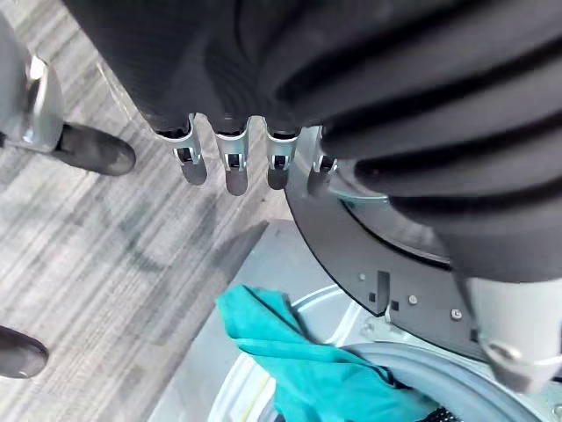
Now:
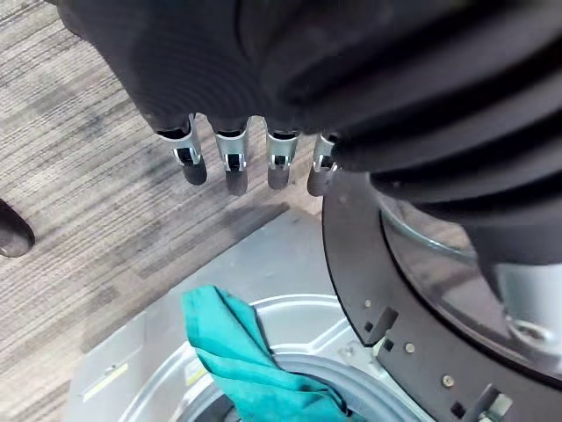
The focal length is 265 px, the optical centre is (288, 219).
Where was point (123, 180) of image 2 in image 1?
[108, 265]
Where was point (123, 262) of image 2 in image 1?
[137, 338]
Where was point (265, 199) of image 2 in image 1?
[245, 223]
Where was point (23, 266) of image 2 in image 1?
[46, 382]
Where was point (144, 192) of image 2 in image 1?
[132, 266]
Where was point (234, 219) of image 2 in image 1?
[224, 254]
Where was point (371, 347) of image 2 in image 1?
[384, 315]
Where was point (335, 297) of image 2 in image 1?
[334, 285]
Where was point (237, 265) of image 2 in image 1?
hidden
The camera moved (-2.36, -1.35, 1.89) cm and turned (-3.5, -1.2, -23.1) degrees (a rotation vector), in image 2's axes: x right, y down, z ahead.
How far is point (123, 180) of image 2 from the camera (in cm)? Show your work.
Same point in image 1: (108, 265)
Lens distortion: small
With the camera's turn undone = (108, 265) rotated by (3.5, 1.2, 23.1) degrees = (116, 177)
Parallax in x = 116 - 123 = -7 px, too small to triangulate
Depth ~ 46.9 cm
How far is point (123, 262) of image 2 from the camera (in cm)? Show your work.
Same point in image 1: (137, 338)
Lens distortion: small
With the camera's turn undone = (137, 338) rotated by (3.5, 1.2, 23.1) degrees = (117, 253)
Parallax in y = 253 - 262 = -9 px, too small to triangulate
Depth ~ 52.1 cm
